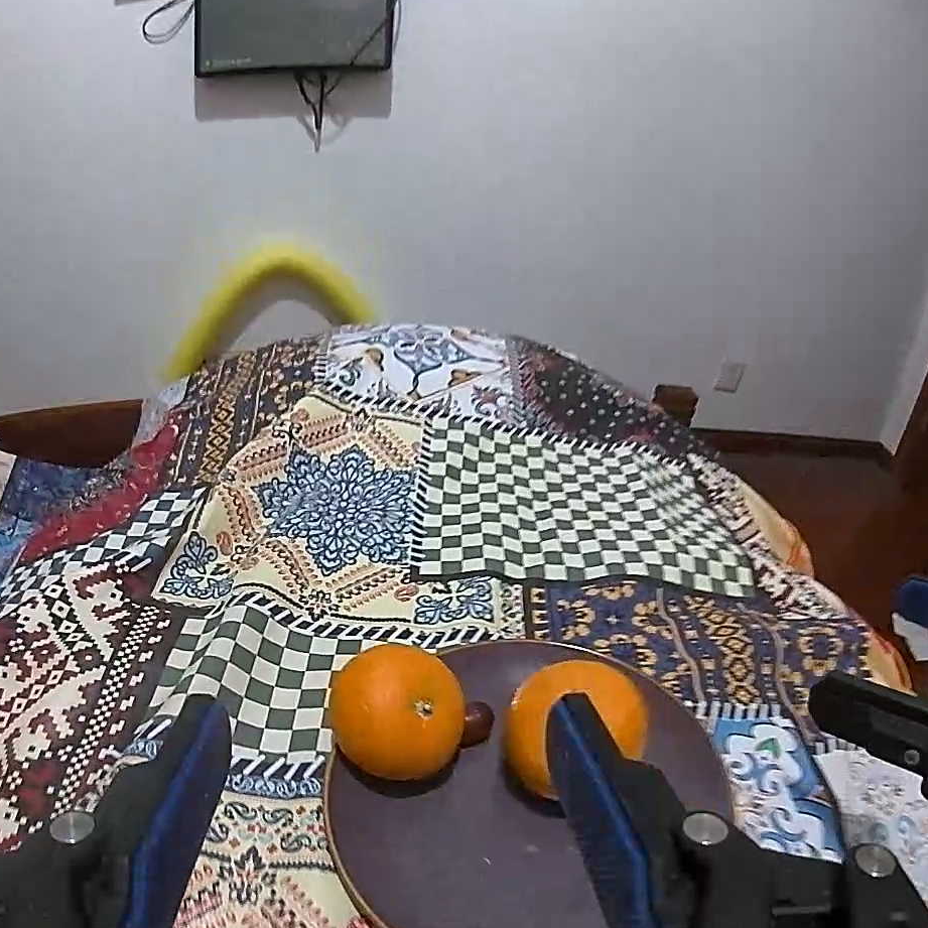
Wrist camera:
**Relative to the photo, should the orange at (392, 700) be pushed down or up so it arrives at the dark purple plate at (466, 869)?**
Down

**Would the orange at (392, 700) turn out narrow enough for fingers spreading to 10 cm? (Y/N)**
Y

